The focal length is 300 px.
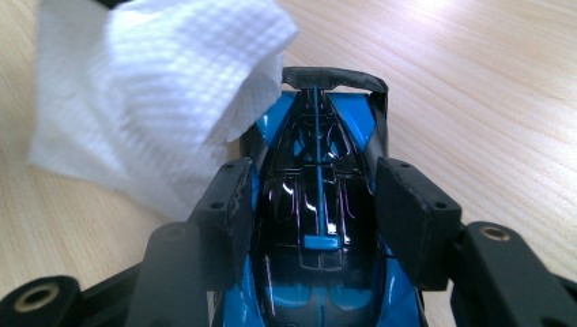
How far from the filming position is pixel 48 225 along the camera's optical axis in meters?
0.133

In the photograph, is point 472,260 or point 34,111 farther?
point 34,111

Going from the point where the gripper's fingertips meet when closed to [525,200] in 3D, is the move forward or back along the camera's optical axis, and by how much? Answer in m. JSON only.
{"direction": "forward", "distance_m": 0.026}

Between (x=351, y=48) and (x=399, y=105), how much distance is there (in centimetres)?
6.2

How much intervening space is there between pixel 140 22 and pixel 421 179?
0.327 ft

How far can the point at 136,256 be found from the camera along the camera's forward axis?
0.124m

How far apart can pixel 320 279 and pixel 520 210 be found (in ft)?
0.369

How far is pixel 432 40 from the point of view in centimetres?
21.5

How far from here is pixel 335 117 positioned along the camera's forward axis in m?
0.114

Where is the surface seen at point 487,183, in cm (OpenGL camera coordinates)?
(9.8, -1.0, -14.4)

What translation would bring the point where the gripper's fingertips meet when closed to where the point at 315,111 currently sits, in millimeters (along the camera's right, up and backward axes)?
(2, 27, -4)

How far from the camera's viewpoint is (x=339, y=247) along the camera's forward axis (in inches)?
3.22

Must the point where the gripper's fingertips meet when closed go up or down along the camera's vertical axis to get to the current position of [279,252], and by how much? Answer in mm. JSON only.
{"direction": "down", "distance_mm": 19}

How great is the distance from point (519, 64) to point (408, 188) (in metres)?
0.191

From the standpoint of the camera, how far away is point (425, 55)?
204 millimetres

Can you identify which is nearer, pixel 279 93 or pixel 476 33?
pixel 279 93

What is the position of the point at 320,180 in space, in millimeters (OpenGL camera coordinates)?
(10, -5, -93)

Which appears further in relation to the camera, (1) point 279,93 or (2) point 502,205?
(2) point 502,205

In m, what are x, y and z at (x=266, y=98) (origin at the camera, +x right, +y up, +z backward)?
(-0.008, 0.025, -0.113)

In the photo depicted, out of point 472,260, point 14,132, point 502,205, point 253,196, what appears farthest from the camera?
point 14,132

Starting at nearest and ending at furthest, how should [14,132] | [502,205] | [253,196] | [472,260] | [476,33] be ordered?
[472,260] < [253,196] < [502,205] < [14,132] < [476,33]

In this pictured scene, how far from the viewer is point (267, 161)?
10.3 centimetres

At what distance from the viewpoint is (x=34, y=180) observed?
0.146 m

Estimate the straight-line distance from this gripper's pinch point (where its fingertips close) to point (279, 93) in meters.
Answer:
0.036

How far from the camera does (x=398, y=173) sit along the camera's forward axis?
0.080m

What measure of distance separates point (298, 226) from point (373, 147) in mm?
42

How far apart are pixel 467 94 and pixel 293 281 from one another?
6.51 inches
